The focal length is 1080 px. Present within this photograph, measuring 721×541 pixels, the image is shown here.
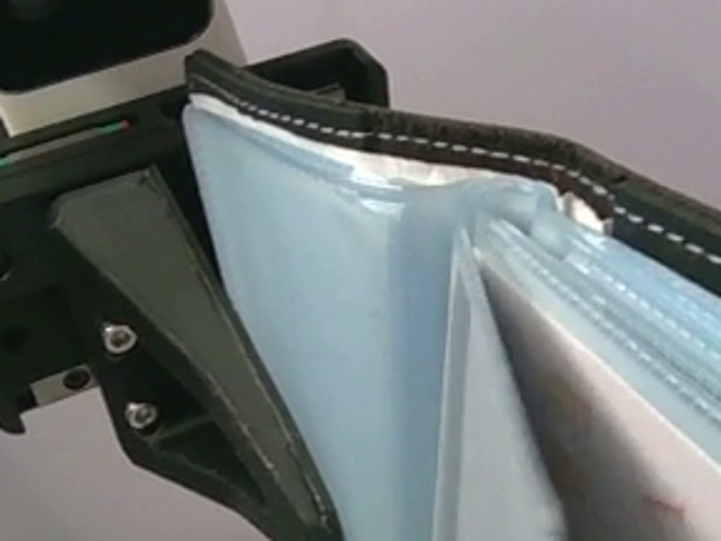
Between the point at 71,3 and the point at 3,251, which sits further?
the point at 3,251

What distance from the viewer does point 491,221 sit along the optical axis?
0.428 feet

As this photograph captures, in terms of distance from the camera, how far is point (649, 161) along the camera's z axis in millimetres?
773

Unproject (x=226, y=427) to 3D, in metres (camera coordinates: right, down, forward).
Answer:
(-0.023, 0.027, 0.181)

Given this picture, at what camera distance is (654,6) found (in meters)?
0.73

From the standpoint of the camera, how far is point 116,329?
0.20 metres

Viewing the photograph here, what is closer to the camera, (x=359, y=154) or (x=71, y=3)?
(x=359, y=154)

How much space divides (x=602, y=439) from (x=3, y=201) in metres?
0.13

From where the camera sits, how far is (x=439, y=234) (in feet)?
0.44

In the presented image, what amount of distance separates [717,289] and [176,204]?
11.7cm

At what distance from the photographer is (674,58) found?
749 millimetres

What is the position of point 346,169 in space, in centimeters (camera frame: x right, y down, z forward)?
(-0.2, -1.3, 14.3)

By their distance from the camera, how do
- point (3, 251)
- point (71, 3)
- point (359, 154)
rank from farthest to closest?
point (3, 251) → point (71, 3) → point (359, 154)

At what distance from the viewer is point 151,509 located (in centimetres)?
78.8

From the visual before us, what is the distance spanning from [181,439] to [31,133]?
0.07m

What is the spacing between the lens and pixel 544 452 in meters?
0.12

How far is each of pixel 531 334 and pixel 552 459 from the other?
0.01 meters

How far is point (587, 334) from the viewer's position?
0.11 meters

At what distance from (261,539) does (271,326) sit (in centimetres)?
67.3

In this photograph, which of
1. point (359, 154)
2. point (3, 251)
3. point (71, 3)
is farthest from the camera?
point (3, 251)

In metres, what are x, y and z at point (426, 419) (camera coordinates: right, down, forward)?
(0.009, 0.020, 0.143)

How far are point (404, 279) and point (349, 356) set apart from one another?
20 millimetres

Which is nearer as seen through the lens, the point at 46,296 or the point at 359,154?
the point at 359,154
